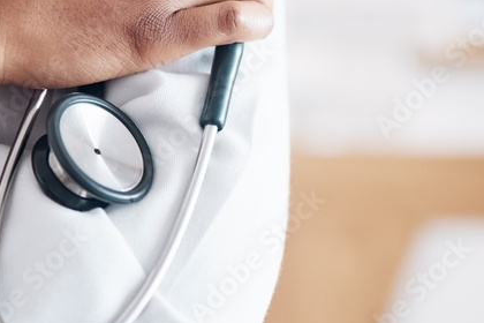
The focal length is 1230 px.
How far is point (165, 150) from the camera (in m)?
0.66
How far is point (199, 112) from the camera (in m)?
0.67
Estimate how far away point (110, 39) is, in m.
0.66
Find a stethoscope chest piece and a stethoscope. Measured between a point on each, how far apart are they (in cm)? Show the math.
Stethoscope chest piece: at (92, 155), depth: about 64.3 cm
Stethoscope: at (91, 120), depth: about 65.1 cm
Offset in the image plane: about 1.8 cm
Depth offset = 65.1 - 64.3 = 0.8 cm
Total distance = sqrt(offset in the image plane^2 + depth offset^2) = sqrt(1.8^2 + 0.8^2) = 2.0 cm
